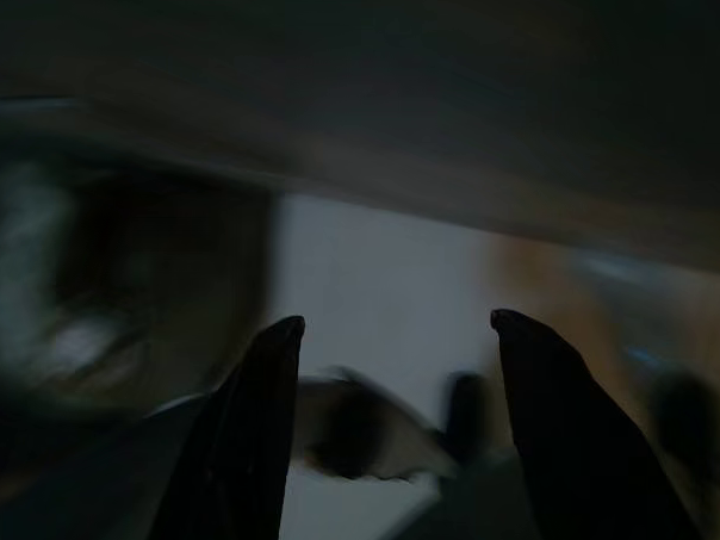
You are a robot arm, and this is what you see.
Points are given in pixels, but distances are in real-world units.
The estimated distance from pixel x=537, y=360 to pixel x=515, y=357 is 0.006m.
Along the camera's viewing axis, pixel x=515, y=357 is 0.098m out.
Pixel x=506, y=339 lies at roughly 0.103m from the camera.
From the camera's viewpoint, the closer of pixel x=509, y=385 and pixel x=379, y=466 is pixel x=509, y=385.
